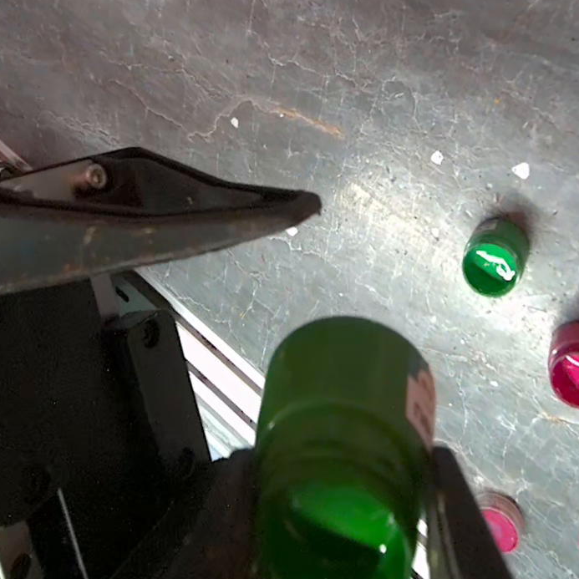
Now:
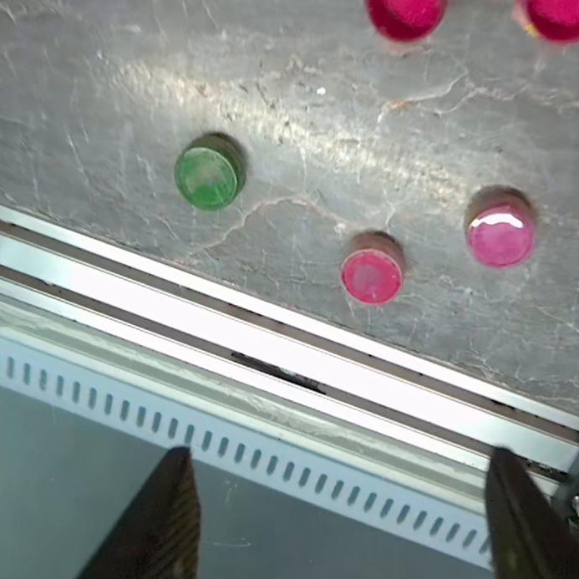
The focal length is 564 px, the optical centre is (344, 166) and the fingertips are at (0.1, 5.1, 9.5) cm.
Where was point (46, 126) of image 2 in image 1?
[286, 319]
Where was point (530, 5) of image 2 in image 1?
out of view
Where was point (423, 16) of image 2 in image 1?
out of view
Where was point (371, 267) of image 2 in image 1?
[495, 520]
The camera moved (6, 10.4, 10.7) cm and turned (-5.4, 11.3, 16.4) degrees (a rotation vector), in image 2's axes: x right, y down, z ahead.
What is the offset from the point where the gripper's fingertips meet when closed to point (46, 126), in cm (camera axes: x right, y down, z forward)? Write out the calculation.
Same point in image 1: (286, 319)
Lens distortion: small, but non-square pixels can throw off triangulation
Depth by eye: about 29.4 cm
Right of the camera: about -15.6 cm
Down from the camera: about -1.9 cm
Offset = (right, down, depth) - fingertips = (-15.6, -1.9, 29.4) - (0.1, 5.1, 9.5) = (-15.7, -7.0, 19.9) cm
Between the fingers? no
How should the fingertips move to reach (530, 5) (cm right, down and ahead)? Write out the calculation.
Same point in image 1: out of view, so can't triangulate
Depth by eye: about 21.1 cm
Right of the camera: about 7.0 cm
Down from the camera: about -5.6 cm
Offset = (right, down, depth) - fingertips = (7.0, -5.6, 21.1) - (0.1, 5.1, 9.5) = (6.9, -10.7, 11.6) cm
Between the fingers? no
